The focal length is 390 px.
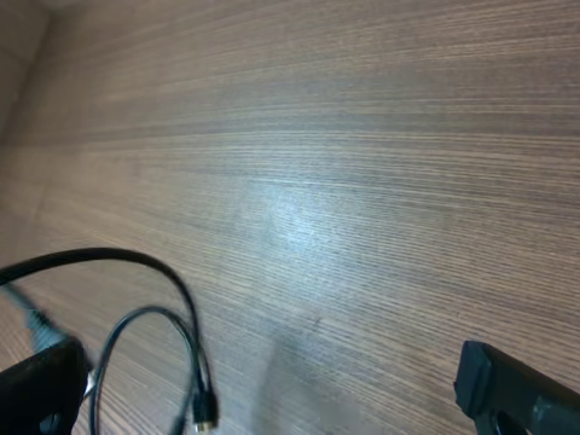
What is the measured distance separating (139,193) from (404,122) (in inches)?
11.26

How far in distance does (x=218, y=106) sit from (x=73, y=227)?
0.248m

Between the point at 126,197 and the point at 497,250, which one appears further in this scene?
the point at 126,197

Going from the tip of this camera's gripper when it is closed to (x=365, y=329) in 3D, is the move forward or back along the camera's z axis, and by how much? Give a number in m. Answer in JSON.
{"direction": "forward", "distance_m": 0.157}

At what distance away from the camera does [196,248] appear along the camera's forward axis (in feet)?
1.153

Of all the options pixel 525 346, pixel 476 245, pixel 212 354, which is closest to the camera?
pixel 525 346

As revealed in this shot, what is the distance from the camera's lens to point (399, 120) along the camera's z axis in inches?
10.98

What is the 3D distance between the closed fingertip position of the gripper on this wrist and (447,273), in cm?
17.0

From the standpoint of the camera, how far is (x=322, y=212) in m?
0.293

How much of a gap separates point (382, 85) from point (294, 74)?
88 millimetres

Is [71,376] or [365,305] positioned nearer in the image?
[71,376]

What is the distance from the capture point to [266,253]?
30.9cm

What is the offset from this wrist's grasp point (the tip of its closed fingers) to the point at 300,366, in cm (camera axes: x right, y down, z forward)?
(1.0, 6.7, 17.3)

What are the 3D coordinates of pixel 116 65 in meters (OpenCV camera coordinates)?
(-0.240, -0.210, 0.532)

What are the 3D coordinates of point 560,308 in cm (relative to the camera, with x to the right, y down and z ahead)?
(13.7, 4.6, 20.2)

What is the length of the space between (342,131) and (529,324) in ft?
0.580

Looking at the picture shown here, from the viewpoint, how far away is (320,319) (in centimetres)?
27.0

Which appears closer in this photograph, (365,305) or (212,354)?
(365,305)

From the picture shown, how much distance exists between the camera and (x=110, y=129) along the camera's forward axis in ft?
1.615

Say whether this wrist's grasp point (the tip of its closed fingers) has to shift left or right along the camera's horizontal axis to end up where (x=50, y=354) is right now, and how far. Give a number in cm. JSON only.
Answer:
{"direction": "left", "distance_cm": 4.6}

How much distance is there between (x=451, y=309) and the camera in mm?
228

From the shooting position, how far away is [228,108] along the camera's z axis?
38.0 cm

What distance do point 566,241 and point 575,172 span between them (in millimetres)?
39

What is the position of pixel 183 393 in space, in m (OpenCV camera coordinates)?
(-0.087, 0.143, 0.315)

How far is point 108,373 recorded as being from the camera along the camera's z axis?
1.211 ft

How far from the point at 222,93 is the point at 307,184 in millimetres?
153

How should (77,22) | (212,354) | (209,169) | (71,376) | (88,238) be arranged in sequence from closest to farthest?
(71,376) < (212,354) < (209,169) < (88,238) < (77,22)
